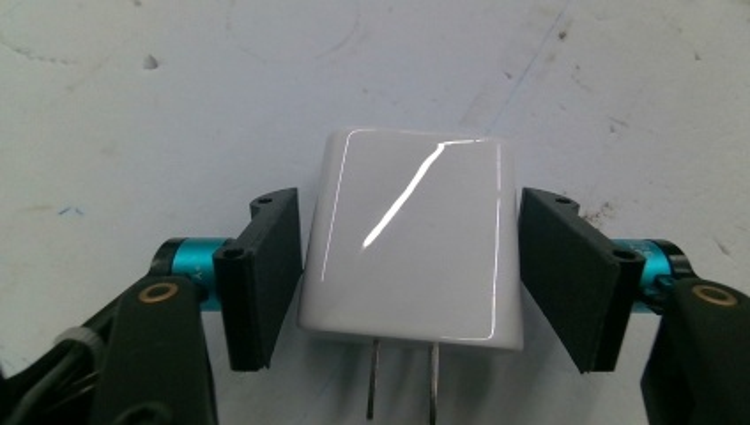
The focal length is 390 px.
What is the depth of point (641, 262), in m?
0.06
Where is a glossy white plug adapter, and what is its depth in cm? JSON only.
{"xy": [413, 278], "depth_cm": 7.4}
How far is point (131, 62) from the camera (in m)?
0.14
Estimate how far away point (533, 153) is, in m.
0.12
